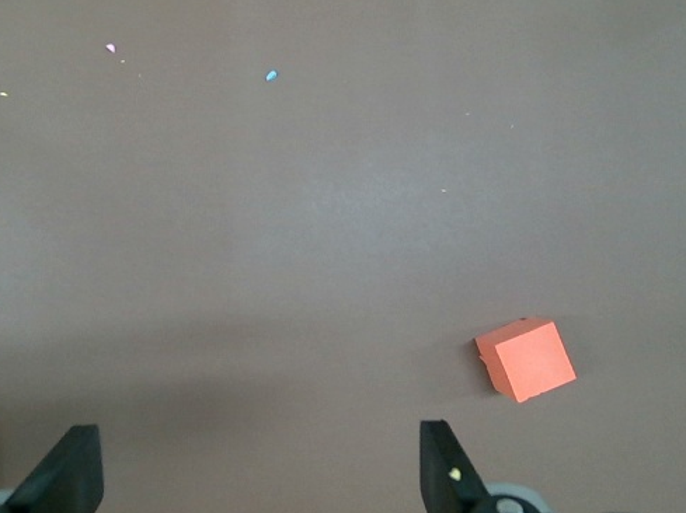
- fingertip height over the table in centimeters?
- The tips are 40.9 centimeters up.
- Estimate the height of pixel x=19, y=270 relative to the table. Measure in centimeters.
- Its height is 0.0 centimeters.
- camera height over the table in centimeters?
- The camera is at 57.6 centimeters.
